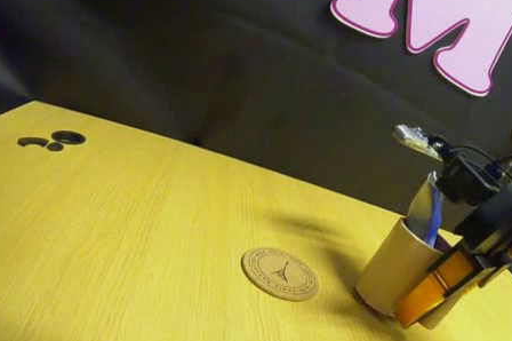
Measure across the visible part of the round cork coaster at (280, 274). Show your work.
Actual size: about 9.3 cm
Opposite edges: (242, 255), (316, 292)
Size in the image = sqrt((316 - 242)^2 + (292 - 255)^2) = 83 px
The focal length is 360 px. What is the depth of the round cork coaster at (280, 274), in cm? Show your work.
Distance = focal length * actual size / size in the image = 360 * 9.3 / 83 = 40.3 cm
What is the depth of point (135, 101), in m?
0.582
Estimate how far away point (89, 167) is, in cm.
44.1
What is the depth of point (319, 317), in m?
0.356
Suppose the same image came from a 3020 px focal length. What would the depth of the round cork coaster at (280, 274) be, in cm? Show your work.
Distance = focal length * actual size / size in the image = 3020 * 9.3 / 83 = 338.4 cm
